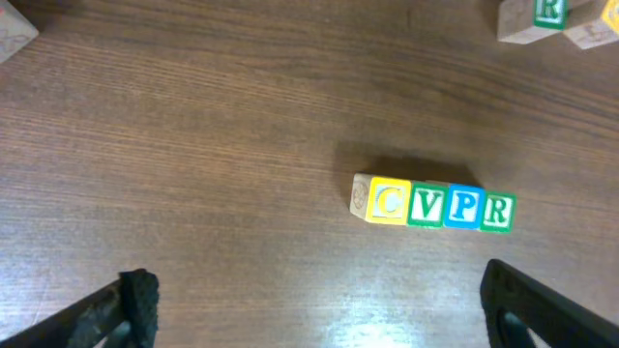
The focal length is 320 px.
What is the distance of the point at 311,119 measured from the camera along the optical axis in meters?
0.223

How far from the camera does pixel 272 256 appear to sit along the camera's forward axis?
224mm

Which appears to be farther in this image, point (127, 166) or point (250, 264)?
point (250, 264)

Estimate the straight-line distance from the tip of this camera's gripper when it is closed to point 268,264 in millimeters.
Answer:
135

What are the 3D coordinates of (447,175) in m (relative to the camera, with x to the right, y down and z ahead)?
(0.111, 0.001, 0.253)

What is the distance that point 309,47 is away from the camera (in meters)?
0.220

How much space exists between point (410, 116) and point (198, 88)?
0.155m

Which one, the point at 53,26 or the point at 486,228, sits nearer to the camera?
the point at 53,26

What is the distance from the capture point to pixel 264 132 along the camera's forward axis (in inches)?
8.49

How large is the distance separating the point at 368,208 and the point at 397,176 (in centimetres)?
5.1

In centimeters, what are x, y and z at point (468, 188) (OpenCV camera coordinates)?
(11.2, 0.9, 22.1)

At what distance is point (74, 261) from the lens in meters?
0.193

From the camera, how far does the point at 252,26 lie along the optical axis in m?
0.210

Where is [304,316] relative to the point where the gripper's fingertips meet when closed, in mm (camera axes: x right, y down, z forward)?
(-4, 72, 138)

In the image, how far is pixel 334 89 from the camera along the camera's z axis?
22.6 centimetres

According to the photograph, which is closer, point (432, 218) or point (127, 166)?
point (127, 166)

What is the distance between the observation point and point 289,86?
21.8 cm

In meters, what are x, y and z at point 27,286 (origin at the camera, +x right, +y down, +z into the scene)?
(-0.171, 0.068, 0.188)

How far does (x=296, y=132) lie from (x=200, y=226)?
3.58 inches

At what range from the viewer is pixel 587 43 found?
10.60 inches

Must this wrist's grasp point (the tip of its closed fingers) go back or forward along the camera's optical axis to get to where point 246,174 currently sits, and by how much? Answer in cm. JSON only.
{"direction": "forward", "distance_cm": 11.9}

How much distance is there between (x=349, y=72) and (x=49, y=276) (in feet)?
0.774

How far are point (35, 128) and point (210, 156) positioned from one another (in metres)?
0.100

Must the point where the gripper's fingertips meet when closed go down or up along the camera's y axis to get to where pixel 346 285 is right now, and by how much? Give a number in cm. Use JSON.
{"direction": "down", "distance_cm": 5.1}

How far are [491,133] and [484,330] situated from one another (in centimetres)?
17.3
